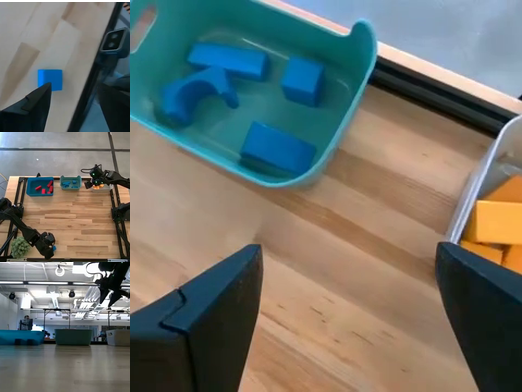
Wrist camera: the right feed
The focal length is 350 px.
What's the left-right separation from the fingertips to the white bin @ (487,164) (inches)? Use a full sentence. In the left-right direction, the white bin @ (487,164) is displaced from the claw by 4.0 inches right.
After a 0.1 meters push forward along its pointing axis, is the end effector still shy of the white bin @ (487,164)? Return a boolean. true
